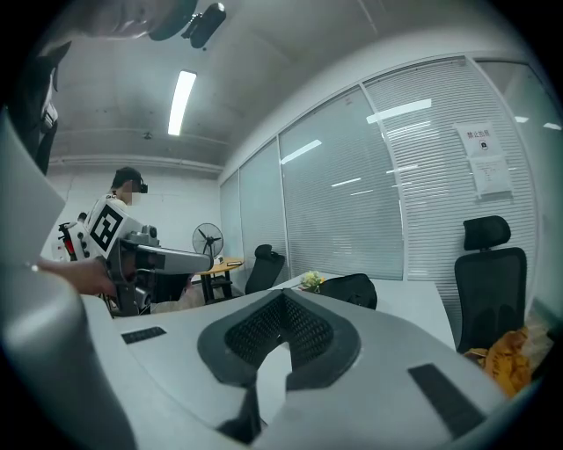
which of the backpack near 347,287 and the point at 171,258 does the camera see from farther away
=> backpack near 347,287
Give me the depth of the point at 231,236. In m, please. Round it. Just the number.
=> 2.6
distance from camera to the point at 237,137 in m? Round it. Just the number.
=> 2.4
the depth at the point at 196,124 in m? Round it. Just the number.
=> 2.1
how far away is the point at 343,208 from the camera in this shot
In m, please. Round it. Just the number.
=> 1.0
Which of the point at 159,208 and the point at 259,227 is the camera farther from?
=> point at 159,208
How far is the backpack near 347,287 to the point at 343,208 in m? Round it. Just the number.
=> 0.7
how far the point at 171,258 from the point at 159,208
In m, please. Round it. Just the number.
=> 3.3
